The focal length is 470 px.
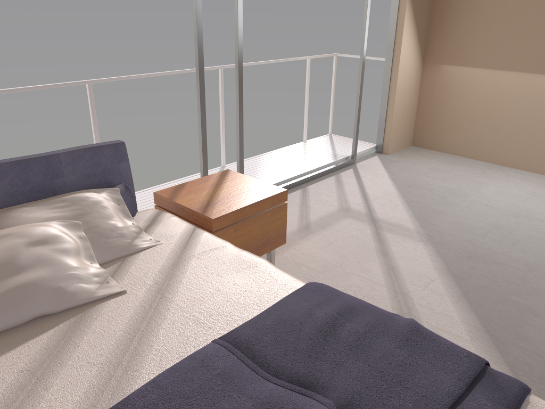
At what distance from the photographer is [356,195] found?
14.5ft

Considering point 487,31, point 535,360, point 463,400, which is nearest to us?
point 463,400

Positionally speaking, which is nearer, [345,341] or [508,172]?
[345,341]

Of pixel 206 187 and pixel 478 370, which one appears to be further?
pixel 206 187

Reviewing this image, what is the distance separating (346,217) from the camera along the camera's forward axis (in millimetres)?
3981

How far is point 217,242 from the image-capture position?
91.3 inches

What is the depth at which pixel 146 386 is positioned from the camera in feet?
4.73

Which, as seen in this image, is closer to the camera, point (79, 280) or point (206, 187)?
point (79, 280)

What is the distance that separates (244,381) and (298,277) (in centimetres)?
167

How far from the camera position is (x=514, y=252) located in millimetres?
3467

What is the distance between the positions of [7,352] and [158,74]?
9.51 feet

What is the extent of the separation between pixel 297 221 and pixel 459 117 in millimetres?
2797

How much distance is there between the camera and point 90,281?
1.90 metres

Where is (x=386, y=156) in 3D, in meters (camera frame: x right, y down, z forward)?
(1.34, -0.57, 5.57)

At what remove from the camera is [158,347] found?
1614mm

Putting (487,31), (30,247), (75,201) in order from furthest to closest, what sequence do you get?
(487,31), (75,201), (30,247)

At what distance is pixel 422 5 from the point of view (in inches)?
205

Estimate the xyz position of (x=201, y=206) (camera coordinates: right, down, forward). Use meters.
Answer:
(-0.41, 0.01, 2.73)

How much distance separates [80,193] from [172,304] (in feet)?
2.70

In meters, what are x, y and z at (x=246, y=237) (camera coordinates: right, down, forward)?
(-0.16, 0.20, 2.82)

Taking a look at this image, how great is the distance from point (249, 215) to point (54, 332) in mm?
1339

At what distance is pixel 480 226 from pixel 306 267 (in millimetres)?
1627

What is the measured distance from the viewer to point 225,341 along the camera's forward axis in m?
1.63
